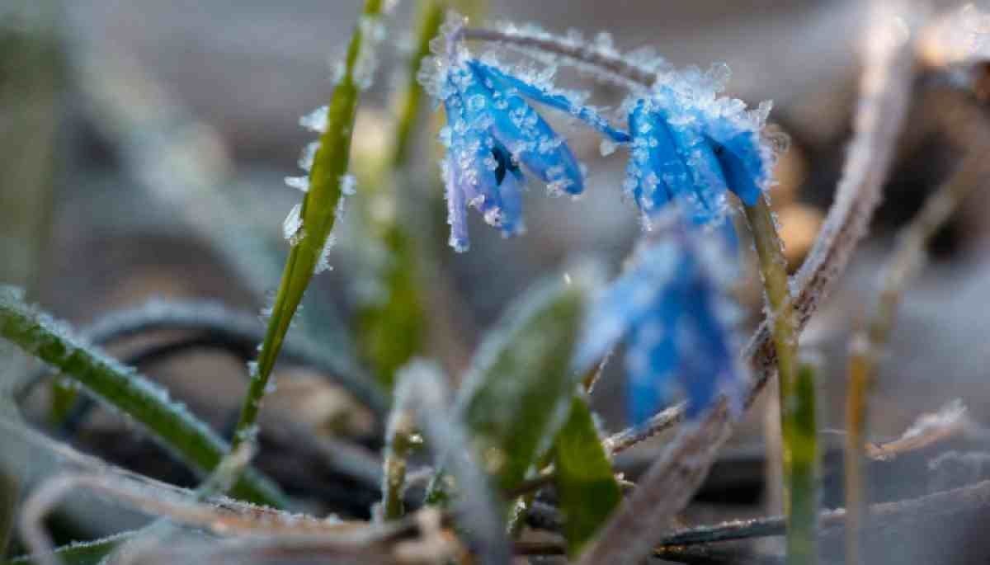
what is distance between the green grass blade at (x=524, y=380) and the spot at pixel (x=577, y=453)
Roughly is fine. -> 1 cm
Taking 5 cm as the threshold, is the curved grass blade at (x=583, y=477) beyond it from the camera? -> yes
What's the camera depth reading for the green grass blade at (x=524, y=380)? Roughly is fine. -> 12 cm
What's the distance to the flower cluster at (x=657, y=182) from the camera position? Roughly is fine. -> 14 cm
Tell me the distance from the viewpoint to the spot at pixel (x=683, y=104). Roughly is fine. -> 14 cm
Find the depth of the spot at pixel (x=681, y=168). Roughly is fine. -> 14 cm
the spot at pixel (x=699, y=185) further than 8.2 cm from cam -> yes
